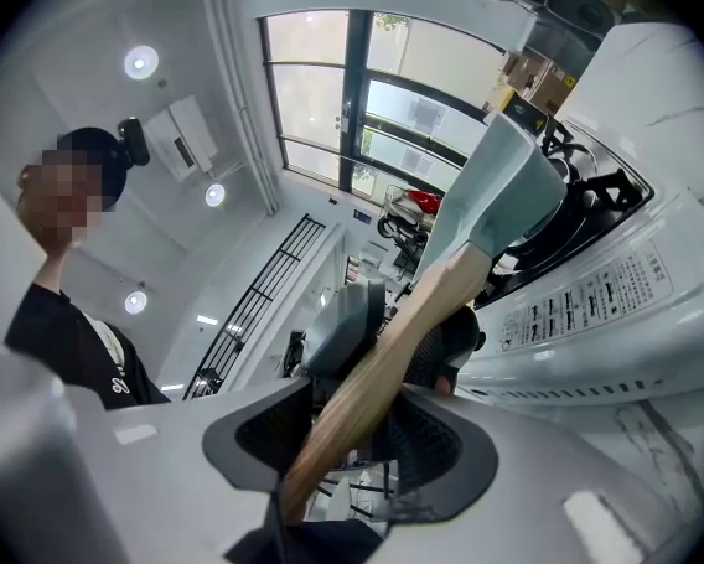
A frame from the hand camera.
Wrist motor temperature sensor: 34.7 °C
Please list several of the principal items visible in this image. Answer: Spatula, stove, person, windows, ceiling lights, railing
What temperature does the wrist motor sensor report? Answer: The wrist motor sensor reports a temperature of 34.7 °C.
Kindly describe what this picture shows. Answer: A gripper holds a spatula with a wooden handle and a grey-green head beside a gas stove in a bright indoor space, while a person in a dark top stands to the left.
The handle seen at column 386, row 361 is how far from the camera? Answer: 0.07 m
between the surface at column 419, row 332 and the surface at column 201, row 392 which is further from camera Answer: the surface at column 201, row 392
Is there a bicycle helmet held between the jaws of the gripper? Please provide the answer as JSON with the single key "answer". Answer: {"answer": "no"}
